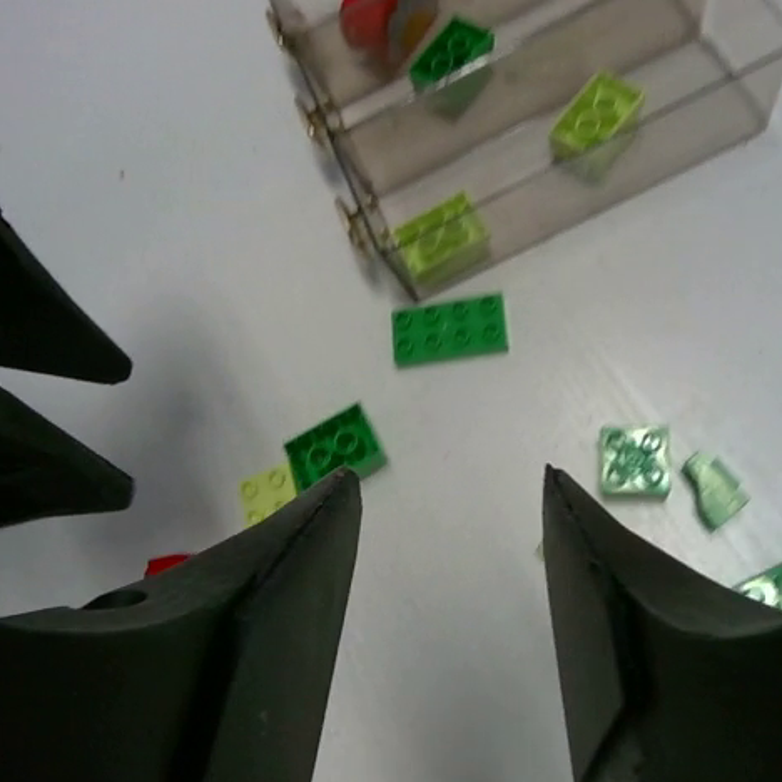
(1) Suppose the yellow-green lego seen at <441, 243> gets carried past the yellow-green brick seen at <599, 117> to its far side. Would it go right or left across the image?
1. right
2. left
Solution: 1
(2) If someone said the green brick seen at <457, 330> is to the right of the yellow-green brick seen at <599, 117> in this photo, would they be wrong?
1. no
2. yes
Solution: 2
